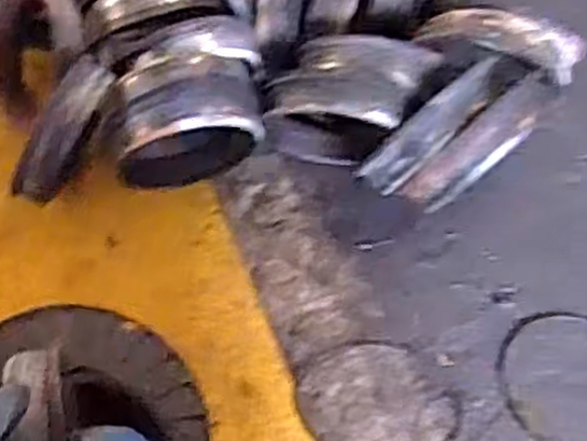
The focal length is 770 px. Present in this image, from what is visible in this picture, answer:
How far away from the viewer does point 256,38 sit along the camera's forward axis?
870 mm

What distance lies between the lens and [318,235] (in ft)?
2.95

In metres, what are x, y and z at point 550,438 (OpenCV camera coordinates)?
(0.233, 0.212, 0.831)

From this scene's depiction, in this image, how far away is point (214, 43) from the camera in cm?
84.5

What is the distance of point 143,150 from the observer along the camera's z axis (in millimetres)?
773

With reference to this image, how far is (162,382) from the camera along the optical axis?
0.66 m

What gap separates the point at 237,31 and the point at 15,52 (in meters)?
0.26

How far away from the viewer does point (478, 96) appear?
32.71 inches

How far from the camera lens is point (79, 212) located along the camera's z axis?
838 millimetres

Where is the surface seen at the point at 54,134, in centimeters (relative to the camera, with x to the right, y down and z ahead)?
(-23.4, -8.6, 72.9)

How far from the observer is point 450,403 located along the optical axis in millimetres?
829

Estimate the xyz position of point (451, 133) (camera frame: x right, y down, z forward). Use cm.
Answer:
(14.0, -8.3, 82.5)

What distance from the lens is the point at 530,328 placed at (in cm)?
88.7

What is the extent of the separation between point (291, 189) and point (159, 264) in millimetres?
181
